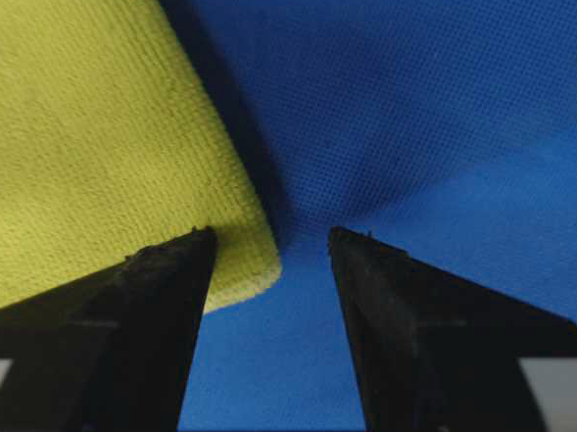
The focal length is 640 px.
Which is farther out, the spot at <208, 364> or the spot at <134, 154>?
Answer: It would be the spot at <208, 364>.
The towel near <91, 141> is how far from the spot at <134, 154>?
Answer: Just about 10 millimeters.
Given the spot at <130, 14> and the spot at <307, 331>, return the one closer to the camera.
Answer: I'd say the spot at <130, 14>.
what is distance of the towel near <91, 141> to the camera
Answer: The depth is 149 millimeters.
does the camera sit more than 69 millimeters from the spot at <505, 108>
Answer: yep
